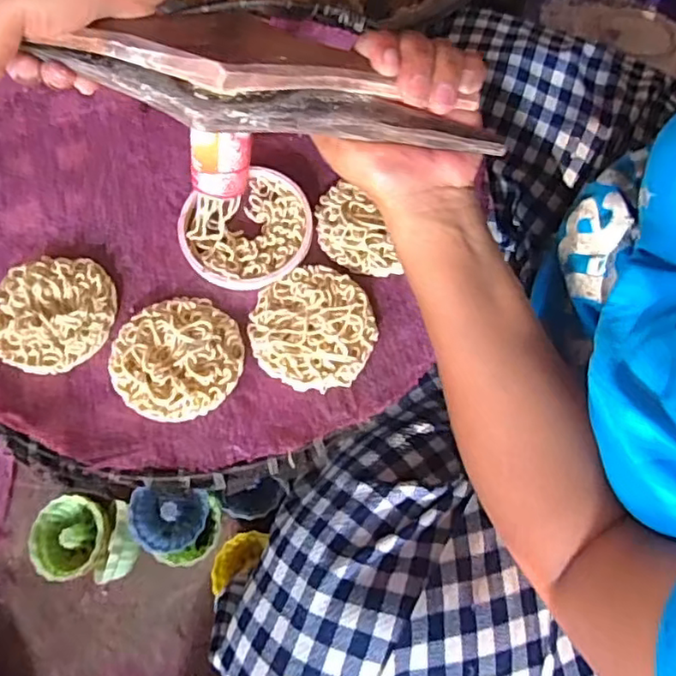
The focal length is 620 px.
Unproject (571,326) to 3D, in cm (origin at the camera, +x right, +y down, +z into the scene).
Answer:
(14.6, -0.9, 38.5)

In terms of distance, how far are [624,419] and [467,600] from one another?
0.15 metres

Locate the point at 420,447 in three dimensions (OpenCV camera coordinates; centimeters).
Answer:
(5.4, 6.9, 42.0)

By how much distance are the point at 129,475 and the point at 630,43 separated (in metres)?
0.70

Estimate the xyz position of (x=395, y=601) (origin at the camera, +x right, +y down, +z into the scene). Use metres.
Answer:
(0.032, 0.142, 0.364)

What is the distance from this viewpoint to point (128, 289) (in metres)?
0.40

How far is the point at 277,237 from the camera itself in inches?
15.91

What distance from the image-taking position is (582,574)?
0.31 meters

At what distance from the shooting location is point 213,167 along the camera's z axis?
0.35 metres

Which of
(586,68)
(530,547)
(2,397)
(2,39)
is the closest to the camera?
(2,39)

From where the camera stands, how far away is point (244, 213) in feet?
1.36

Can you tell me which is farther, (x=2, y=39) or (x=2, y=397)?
(x=2, y=397)

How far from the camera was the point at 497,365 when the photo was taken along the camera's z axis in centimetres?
32.5

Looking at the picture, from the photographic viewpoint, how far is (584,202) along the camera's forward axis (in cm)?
40.9

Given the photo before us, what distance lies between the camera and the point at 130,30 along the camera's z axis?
0.29 metres

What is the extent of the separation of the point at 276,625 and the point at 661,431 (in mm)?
243

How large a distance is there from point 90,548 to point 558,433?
0.41 meters

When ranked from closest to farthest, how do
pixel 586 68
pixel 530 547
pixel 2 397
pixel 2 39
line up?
pixel 2 39, pixel 530 547, pixel 2 397, pixel 586 68

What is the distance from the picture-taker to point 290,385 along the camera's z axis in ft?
1.24

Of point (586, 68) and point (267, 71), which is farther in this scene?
point (586, 68)

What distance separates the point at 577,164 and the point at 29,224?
1.343ft

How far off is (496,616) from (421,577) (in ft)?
0.15

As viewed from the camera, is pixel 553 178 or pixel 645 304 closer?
pixel 645 304
